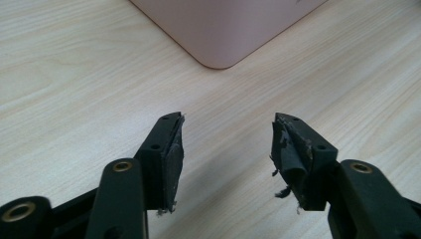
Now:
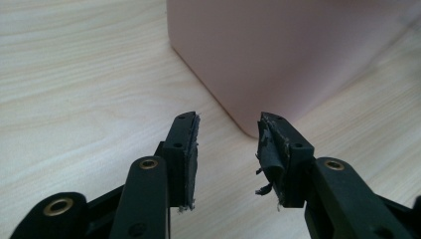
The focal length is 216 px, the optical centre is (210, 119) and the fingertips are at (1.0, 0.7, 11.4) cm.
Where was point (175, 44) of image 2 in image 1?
out of view
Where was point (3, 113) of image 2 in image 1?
out of view
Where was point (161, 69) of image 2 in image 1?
[110, 15]
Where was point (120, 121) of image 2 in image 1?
[66, 68]
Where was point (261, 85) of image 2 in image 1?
out of view
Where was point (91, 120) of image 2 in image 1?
[34, 70]
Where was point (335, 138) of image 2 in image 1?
[302, 62]
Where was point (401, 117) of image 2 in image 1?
[375, 36]
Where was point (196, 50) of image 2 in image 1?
out of view
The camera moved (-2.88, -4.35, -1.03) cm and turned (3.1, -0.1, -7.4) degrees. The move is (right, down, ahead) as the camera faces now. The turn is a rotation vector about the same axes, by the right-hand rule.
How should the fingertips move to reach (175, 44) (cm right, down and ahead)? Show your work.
In image 1: out of view, so can't triangulate
Depth by eye ≈ 20.0 cm
Right of the camera = (x - centre x) · depth / focal length = (175 - 210) · 20.0 / 216 = -3.2 cm
Down from the camera = (y - centre y) · depth / focal length = (44 - 119) · 20.0 / 216 = -6.9 cm
Offset = (right, down, depth) - fingertips = (-3.2, -6.9, 20.0) - (1.0, 0.7, 11.4) = (-4.2, -7.6, 8.6) cm
If I closed now, would that point be between the fingertips? no
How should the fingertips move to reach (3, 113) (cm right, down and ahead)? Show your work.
In image 1: out of view, so can't triangulate
Depth by eye ≈ 15.8 cm
Right of the camera ≈ -15.3 cm
Down from the camera ≈ -0.5 cm
Offset = (right, down, depth) - fingertips = (-15.3, -0.5, 15.8) - (1.0, 0.7, 11.4) = (-16.3, -1.2, 4.4) cm
If I closed now, would that point be between the fingertips? no
